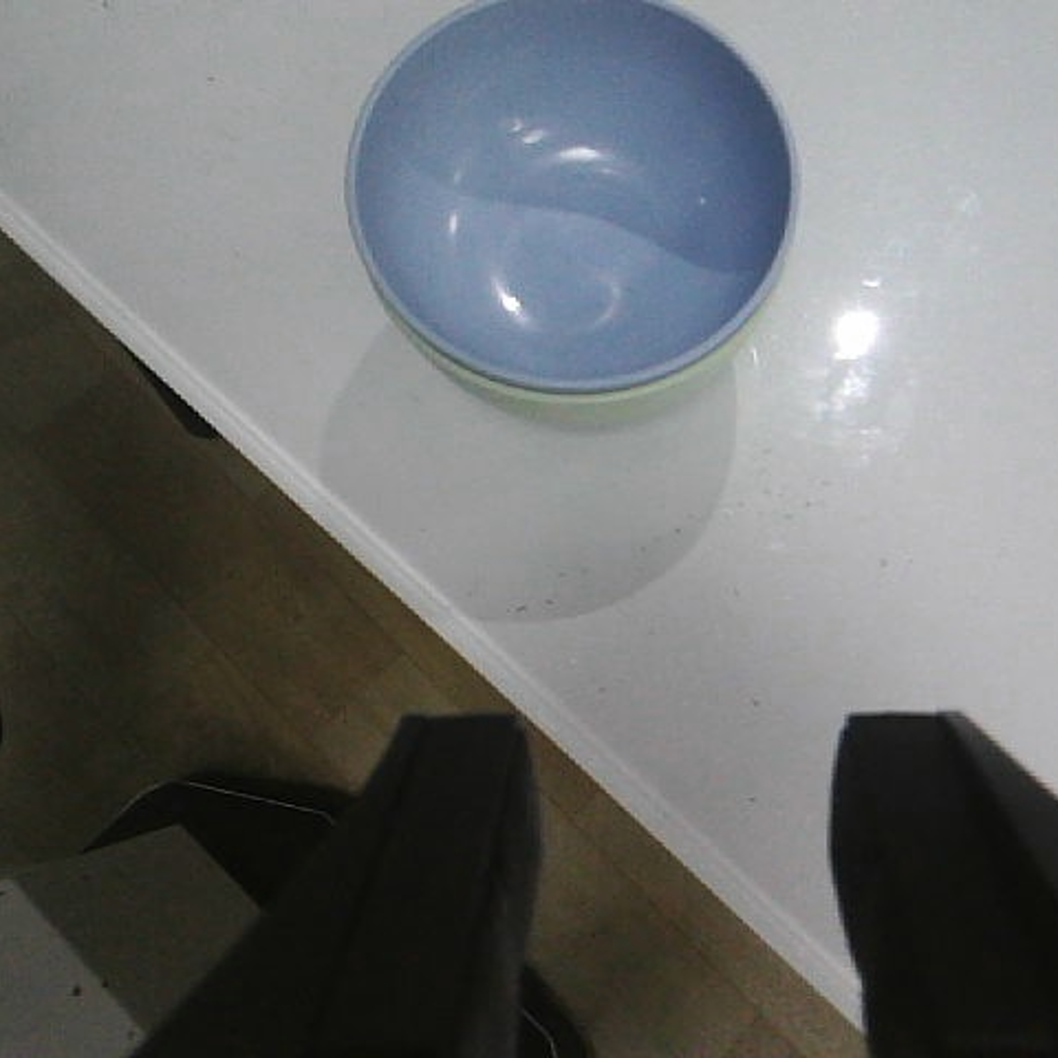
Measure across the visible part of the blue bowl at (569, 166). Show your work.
True size ≈ 13.7 cm
Edges: (347, 197), (792, 197)
Size in the image = 792 - 347 = 445 px
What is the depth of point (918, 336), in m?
0.40
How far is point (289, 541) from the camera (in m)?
1.20
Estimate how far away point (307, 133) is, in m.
0.43
